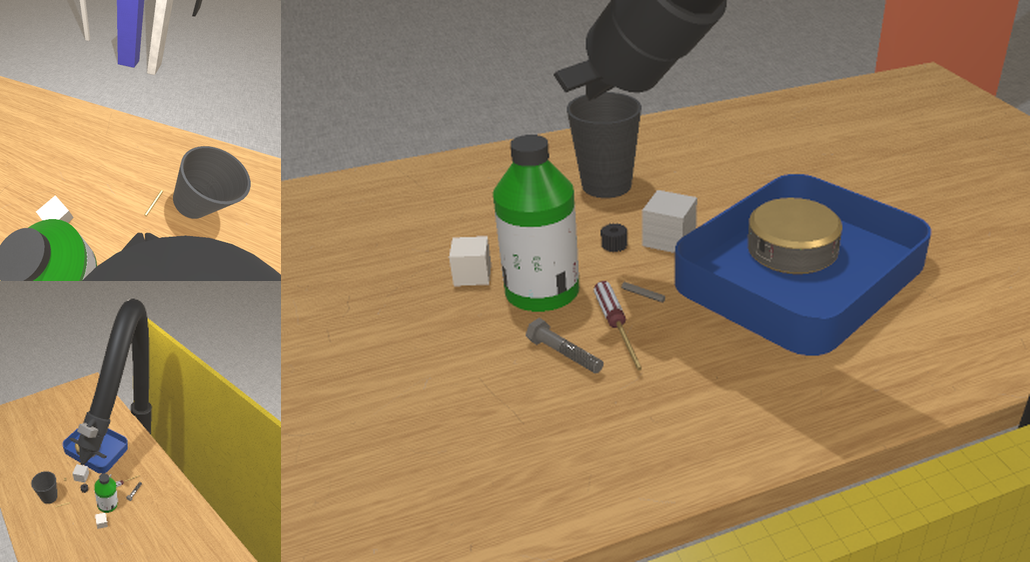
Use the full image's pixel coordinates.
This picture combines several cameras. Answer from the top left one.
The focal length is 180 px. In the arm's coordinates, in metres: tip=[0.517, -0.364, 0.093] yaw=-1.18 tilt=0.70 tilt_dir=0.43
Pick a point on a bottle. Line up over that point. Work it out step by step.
Bottle: at (43, 258)
Where the gripper would land if lowered straight down: (131, 263)
Offset right in the image: about -0.062 m
Offset up in the image: about -0.010 m (as if seen from straight overhead; perspective puts the point's pixel above the landing spot)
Image right, in the arm's axes = (cos(yaw), sin(yaw)) = (cos(-1.18), sin(-1.18)) = (0.381, -0.925)
Image up, in the arm's axes = (-sin(yaw), cos(yaw)) = (0.925, 0.381)
Move = offset right * image right + offset up * image up = -0.062 * (0.381, -0.925) + (-0.010) * (0.925, 0.381) = (-0.033, 0.054) m
New position = tip + move = (0.517, -0.364) + (-0.033, 0.054) = (0.484, -0.310) m
Distance to move = sqrt((-0.033)^2 + 0.054^2) = 0.063 m
Lined up to begin with (within 0.02 m)? 0.063 >= 0.02, so no
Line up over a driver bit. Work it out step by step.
Driver bit: at (153, 203)
Where the gripper would land if lowered straight down: (131, 263)
Offset right in the image: about 0.038 m
Offset up in the image: about 0.076 m
Image right, in the arm's axes = (cos(yaw), sin(yaw)) = (cos(-1.18), sin(-1.18)) = (0.381, -0.925)
Image up, in the arm's axes = (-sin(yaw), cos(yaw)) = (0.925, 0.381)
Move = offset right * image right + offset up * image up = 0.038 * (0.381, -0.925) + 0.076 * (0.925, 0.381) = (0.085, -0.006) m
New position = tip + move = (0.517, -0.364) + (0.085, -0.006) = (0.602, -0.370) m
Distance to move = sqrt(0.085^2 + (-0.006)^2) = 0.085 m
Lined up to begin with (within 0.02 m)? 0.085 >= 0.02, so no
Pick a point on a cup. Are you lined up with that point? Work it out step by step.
Cup: at (210, 181)
Where the gripper would land if lowered straight down: (131, 263)
Offset right in the image: about 0.117 m
Offset up in the image: about 0.097 m
Image right, in the arm's axes = (cos(yaw), sin(yaw)) = (cos(-1.18), sin(-1.18)) = (0.381, -0.925)
Image up, in the arm's axes = (-sin(yaw), cos(yaw)) = (0.925, 0.381)
Move = offset right * image right + offset up * image up = 0.117 * (0.381, -0.925) + 0.097 * (0.925, 0.381) = (0.134, -0.071) m
New position = tip + move = (0.517, -0.364) + (0.134, -0.071) = (0.651, -0.435) m
Distance to move = sqrt(0.134^2 + (-0.071)^2) = 0.152 m
Lined up (within 0.02 m)? 0.152 >= 0.02, so no
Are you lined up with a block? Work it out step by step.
Block: at (54, 211)
Where the gripper would land if lowered straight down: (131, 263)
Offset right in the image: about -0.100 m
Offset up in the image: about 0.055 m
Image right, in the arm's axes = (cos(yaw), sin(yaw)) = (cos(-1.18), sin(-1.18)) = (0.381, -0.925)
Image up, in the arm's axes = (-sin(yaw), cos(yaw)) = (0.925, 0.381)
Move = offset right * image right + offset up * image up = -0.100 * (0.381, -0.925) + 0.055 * (0.925, 0.381) = (0.013, 0.113) m
New position = tip + move = (0.517, -0.364) + (0.013, 0.113) = (0.530, -0.251) m
Distance to move = sqrt(0.013^2 + 0.113^2) = 0.114 m
Lined up (within 0.02 m)? 0.114 >= 0.02, so no
